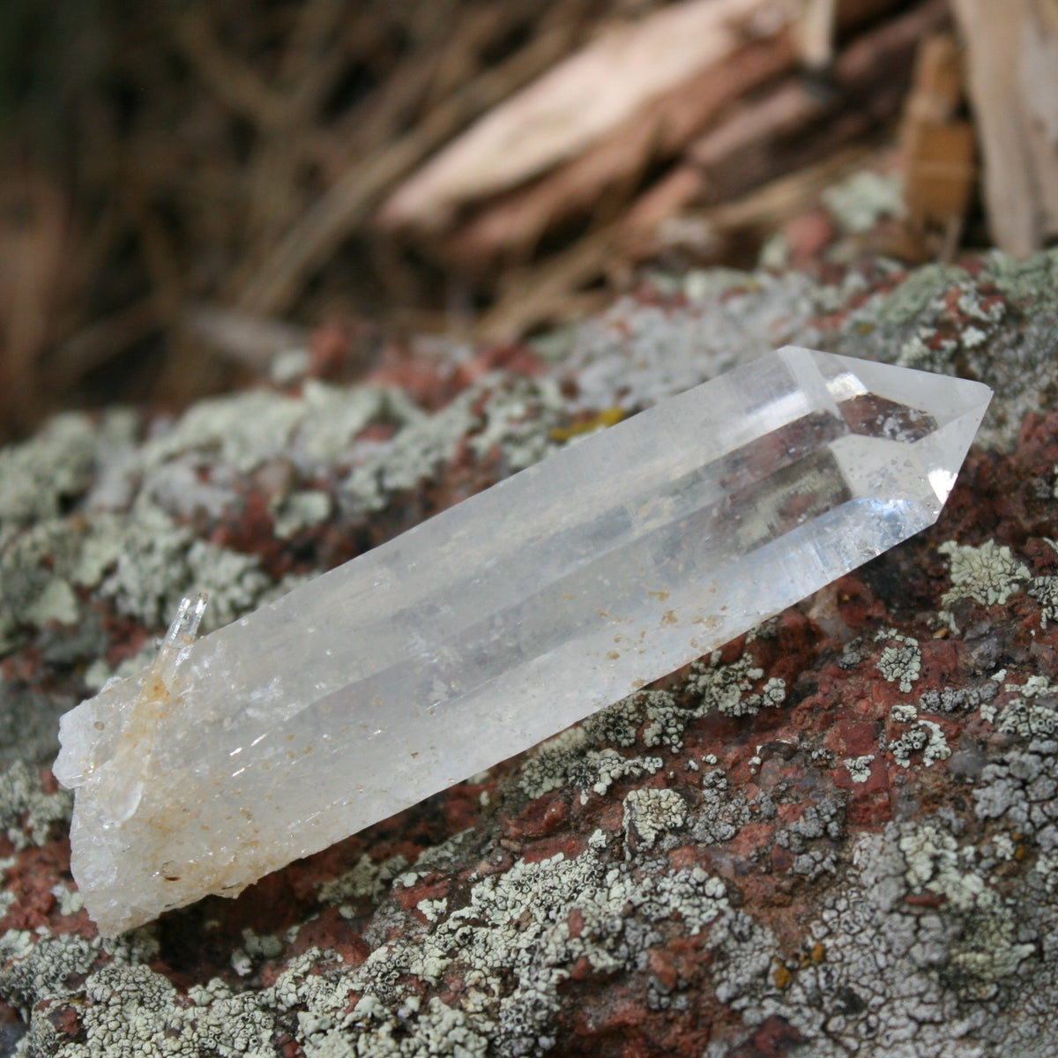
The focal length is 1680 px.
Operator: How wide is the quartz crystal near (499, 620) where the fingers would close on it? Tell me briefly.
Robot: Probably around 2.1 centimeters.
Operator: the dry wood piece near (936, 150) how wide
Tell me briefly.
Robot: Something like 0.8 centimeters.
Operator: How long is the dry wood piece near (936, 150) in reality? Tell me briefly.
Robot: Somewhere around 2.4 centimeters.
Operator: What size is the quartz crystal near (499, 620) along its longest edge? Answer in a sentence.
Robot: I'd guess 8.7 centimeters.
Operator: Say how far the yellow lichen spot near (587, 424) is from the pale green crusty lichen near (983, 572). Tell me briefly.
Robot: ~4.4 centimeters
